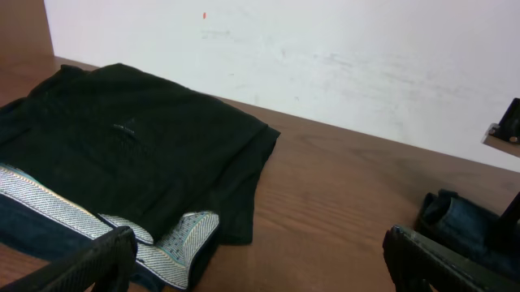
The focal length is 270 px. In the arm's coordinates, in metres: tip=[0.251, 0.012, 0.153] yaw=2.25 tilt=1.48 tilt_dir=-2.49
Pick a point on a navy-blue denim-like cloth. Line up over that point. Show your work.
Navy-blue denim-like cloth: at (33, 234)
Spot straight below the gripper: below the picture
Gap right in the picture ~ -0.171 m
Gap up in the picture ~ 0.093 m
Picture right, in the arm's axes = (cos(yaw), sin(yaw)) = (cos(2.25), sin(2.25)) = (-0.628, 0.778)
Picture up, in the arm's axes = (-sin(yaw), cos(yaw)) = (-0.778, -0.628)
Move = gap right * picture right + gap up * picture up = -0.171 * (-0.628, 0.778) + 0.093 * (-0.778, -0.628) = (0.035, -0.191) m
Goal = tip + move = (0.251, 0.012) + (0.035, -0.191) = (0.286, -0.179) m
Length of the move = sqrt(0.035**2 + (-0.191)**2) = 0.194 m
Lined up before moving (within 0.02 m)? 0.194 >= 0.02, so no
